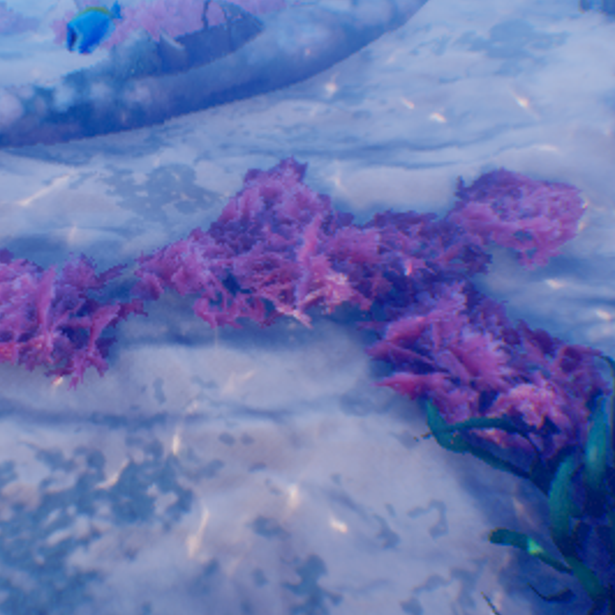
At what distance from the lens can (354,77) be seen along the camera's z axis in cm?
1005

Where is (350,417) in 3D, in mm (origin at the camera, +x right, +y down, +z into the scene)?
(265, 827, 5987)

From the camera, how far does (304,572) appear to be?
200 inches

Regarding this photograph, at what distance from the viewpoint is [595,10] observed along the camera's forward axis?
10798 millimetres

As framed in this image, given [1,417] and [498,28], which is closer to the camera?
[1,417]

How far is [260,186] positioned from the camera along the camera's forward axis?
23.5ft

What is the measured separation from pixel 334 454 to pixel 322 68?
6.27 m

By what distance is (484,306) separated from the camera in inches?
250

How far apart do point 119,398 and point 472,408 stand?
2617 mm

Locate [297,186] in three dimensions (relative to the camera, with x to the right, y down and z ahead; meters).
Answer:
(-0.15, -1.15, 6.99)

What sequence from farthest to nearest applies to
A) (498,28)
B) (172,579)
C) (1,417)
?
1. (498,28)
2. (1,417)
3. (172,579)

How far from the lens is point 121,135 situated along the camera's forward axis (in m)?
8.69

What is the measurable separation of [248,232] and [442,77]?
4.30 metres

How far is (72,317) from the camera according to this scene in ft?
18.8

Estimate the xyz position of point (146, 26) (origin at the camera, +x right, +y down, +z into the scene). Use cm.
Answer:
(-247, -430, 1077)

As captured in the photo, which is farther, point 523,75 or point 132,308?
point 523,75

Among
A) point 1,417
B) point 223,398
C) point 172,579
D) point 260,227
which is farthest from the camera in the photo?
point 260,227

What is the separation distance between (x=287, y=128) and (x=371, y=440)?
4647 mm

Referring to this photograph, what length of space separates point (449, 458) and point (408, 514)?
58 centimetres

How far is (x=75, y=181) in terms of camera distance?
7.71m

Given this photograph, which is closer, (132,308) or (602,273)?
(132,308)

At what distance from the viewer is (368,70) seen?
33.3 ft

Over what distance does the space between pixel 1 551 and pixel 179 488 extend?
1.29m
